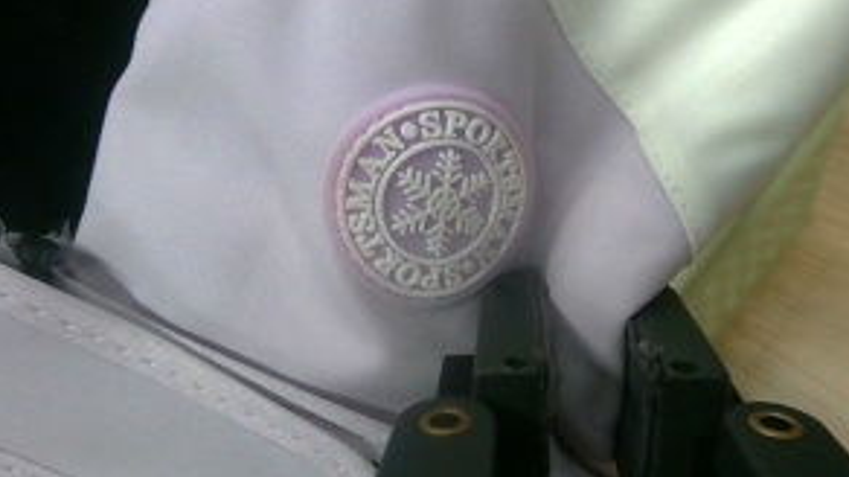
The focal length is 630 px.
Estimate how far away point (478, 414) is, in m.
0.072
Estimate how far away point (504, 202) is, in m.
0.093
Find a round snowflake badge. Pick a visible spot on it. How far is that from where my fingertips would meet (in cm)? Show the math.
Where the fingertips would meet: pixel (560, 333), depth ≈ 11.2 cm
Round snowflake badge: pixel (434, 196), depth ≈ 9.0 cm
Ahead = object depth - fingertip depth = 9.0 - 11.2 = -2.2 cm
Right of the fingertips ≈ -2.0 cm
Down from the fingertips ≈ -2.1 cm
Distance = √(ahead² + right² + down²) = √((-2.2)² + (-2.0)² + (-2.1)²) = 3.6 cm
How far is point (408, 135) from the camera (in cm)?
8.6
